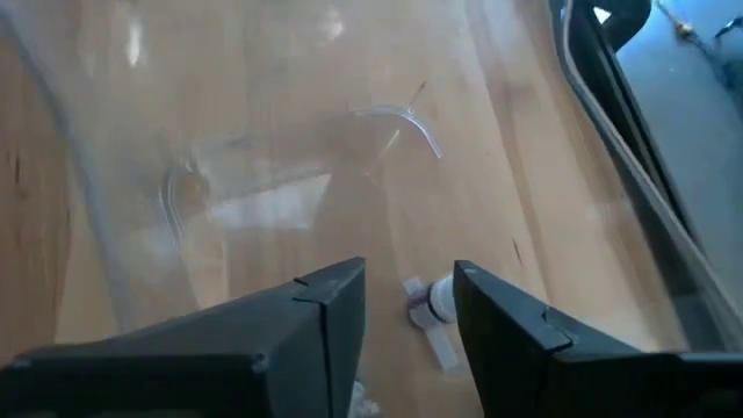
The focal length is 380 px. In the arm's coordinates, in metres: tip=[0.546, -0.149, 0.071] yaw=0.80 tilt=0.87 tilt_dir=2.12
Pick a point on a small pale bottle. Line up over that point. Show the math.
Small pale bottle: pixel (432, 304)
Spot straight below the gripper: (359, 316)
Gap right in the picture: about 0.033 m
Gap up in the picture: about 0.007 m
Picture right, in the arm's axes = (cos(yaw), sin(yaw)) = (cos(0.80), sin(0.80)) = (0.697, 0.717)
Picture up, in the arm's axes = (-sin(yaw), cos(yaw)) = (-0.717, 0.697)
Move = gap right * picture right + gap up * picture up = 0.033 * (0.697, 0.717) + 0.007 * (-0.717, 0.697) = (0.018, 0.029) m
New position = tip + move = (0.546, -0.149) + (0.018, 0.029) = (0.564, -0.120) m
Distance to move = sqrt(0.018^2 + 0.029^2) = 0.034 m
Already lined up (within 0.02 m)? 0.034 >= 0.02, so no
